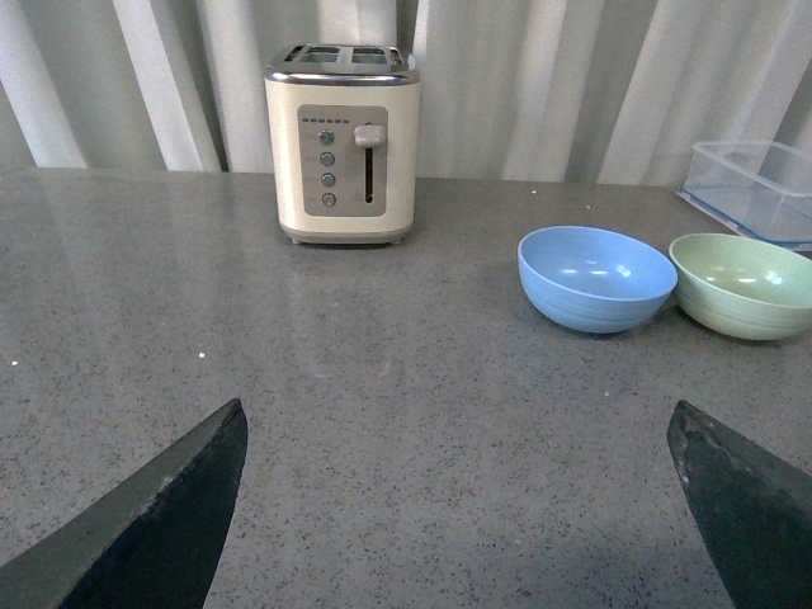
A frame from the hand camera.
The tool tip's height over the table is 17.7 cm.
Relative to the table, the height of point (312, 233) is 2.5 cm.
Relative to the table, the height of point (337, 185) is 7.9 cm.
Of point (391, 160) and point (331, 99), point (331, 99) is higher.
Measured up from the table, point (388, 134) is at 12.9 cm.
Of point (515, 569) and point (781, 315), point (515, 569) is lower.
